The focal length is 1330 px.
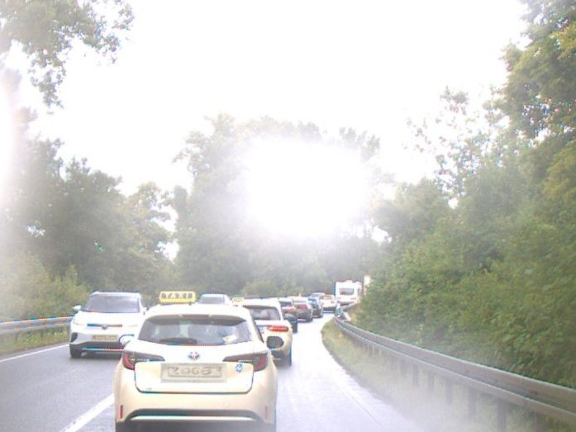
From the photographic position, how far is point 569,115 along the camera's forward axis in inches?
897

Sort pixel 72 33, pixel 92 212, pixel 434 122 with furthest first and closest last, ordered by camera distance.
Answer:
pixel 92 212 > pixel 72 33 > pixel 434 122

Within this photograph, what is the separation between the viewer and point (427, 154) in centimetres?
5822

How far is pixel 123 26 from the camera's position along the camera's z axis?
62.8 meters

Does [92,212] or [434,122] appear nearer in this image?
[434,122]

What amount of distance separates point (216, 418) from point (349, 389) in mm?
9892

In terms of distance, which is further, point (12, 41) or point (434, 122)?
point (12, 41)

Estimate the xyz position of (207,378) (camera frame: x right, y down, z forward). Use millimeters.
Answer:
(-817, 1562, 13346)

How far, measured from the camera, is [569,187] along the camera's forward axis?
20.8 m

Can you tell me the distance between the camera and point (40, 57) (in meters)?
58.0

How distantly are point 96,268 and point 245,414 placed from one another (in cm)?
5778

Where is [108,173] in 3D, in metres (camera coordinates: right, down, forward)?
(-9.57, -2.13, 71.10)

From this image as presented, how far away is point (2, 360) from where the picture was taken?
3053 centimetres

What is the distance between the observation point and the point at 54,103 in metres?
59.2

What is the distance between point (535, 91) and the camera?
21.2 metres

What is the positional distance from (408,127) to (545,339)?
41827 millimetres

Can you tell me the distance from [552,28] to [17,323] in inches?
1019

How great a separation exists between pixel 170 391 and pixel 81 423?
315 centimetres

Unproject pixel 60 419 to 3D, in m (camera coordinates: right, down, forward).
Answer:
(-2.89, 2.46, 16.76)

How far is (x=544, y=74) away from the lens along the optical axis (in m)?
19.5

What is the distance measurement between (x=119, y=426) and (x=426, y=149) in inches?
1860

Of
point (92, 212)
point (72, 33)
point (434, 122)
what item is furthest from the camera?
point (92, 212)
